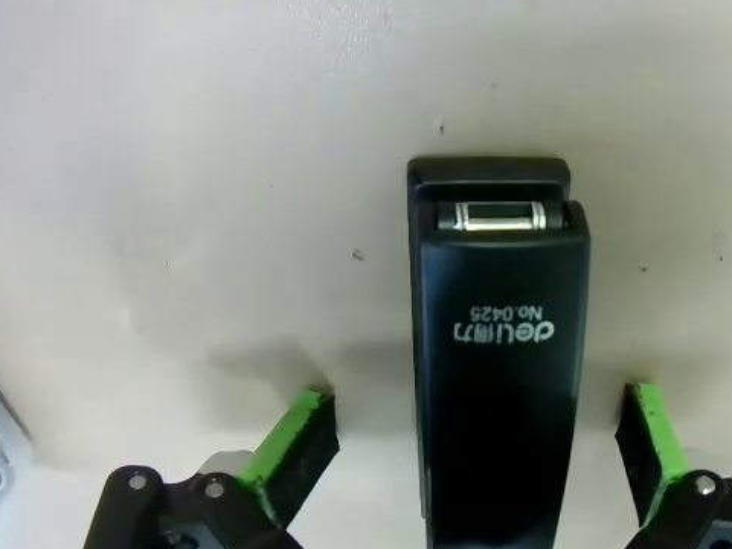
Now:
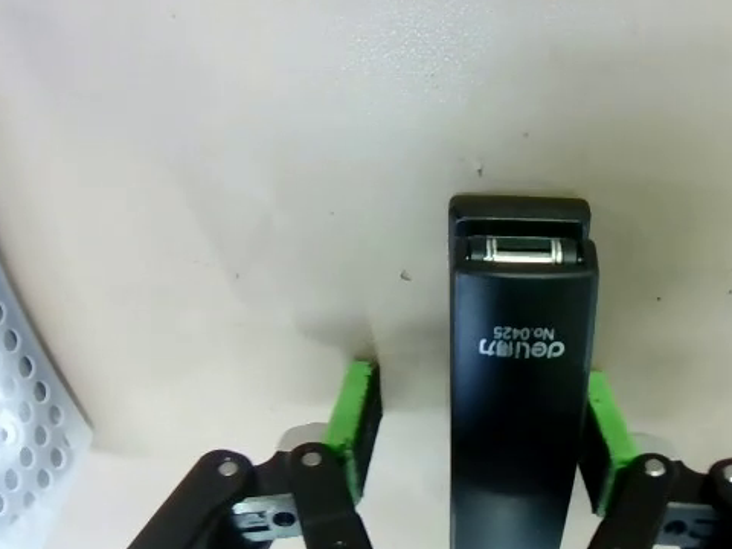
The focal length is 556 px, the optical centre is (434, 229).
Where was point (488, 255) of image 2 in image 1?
[459, 223]
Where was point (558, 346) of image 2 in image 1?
[547, 327]
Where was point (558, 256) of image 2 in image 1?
[541, 221]
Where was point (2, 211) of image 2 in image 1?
out of view
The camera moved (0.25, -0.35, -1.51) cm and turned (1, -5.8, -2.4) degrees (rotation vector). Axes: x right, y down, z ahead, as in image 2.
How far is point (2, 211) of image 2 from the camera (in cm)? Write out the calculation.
Match in image 1: out of view, so can't triangulate
Estimated depth ≈ 14.0 cm
